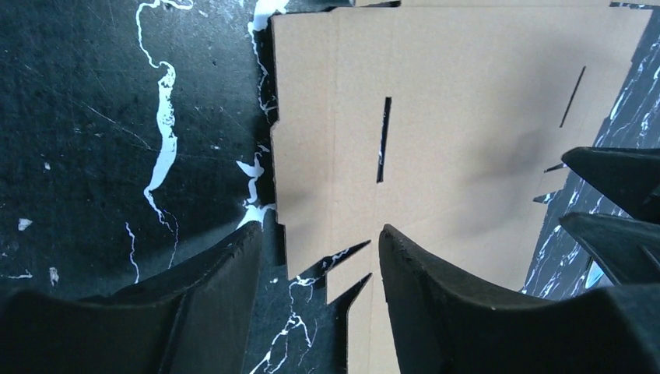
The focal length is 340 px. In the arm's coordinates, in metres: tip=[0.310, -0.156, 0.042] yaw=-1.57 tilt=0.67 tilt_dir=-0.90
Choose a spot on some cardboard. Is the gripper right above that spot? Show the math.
Cardboard: at (477, 68)
Going straight down, the gripper lands at: (291, 205)
Offset right in the image ≈ 0.124 m
Offset up in the image ≈ 0.057 m
Image right, in the arm's axes = (cos(yaw), sin(yaw)) = (cos(-1.57), sin(-1.57)) = (0.001, -1.000)
Image up, in the arm's axes = (-sin(yaw), cos(yaw)) = (1.000, 0.001)
Move = offset right × image right + offset up × image up = 0.124 × (0.001, -1.000) + 0.057 × (1.000, 0.001) = (0.057, -0.124) m
Target = tip + move = (0.310, -0.156) + (0.057, -0.124) = (0.367, -0.280) m
Distance to move = √(0.057² + (-0.124)²) = 0.136 m
Lined up (within 0.02 m)? 0.136 ≥ 0.02, so no
